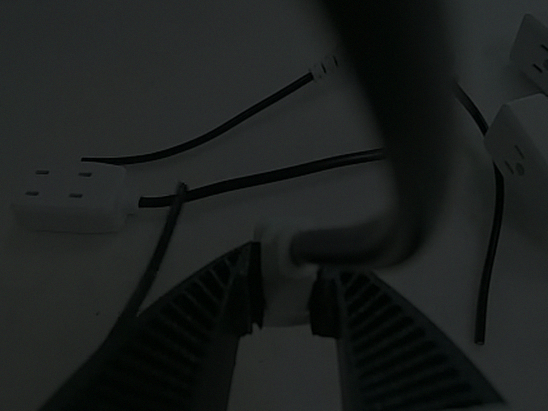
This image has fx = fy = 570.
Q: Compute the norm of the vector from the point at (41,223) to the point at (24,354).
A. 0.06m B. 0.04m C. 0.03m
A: A. 0.06m
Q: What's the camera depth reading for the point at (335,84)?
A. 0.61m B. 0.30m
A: B. 0.30m
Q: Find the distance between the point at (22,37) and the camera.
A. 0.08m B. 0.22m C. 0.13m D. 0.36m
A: D. 0.36m
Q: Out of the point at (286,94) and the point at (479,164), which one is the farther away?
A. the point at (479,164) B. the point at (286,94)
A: B. the point at (286,94)
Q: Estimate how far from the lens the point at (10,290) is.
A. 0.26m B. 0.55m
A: A. 0.26m
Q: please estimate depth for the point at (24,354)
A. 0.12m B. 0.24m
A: B. 0.24m
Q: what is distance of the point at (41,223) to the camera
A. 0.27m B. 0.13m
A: A. 0.27m
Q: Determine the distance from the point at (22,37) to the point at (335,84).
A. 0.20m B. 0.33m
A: A. 0.20m
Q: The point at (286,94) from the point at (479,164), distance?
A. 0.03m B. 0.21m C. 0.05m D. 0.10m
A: D. 0.10m
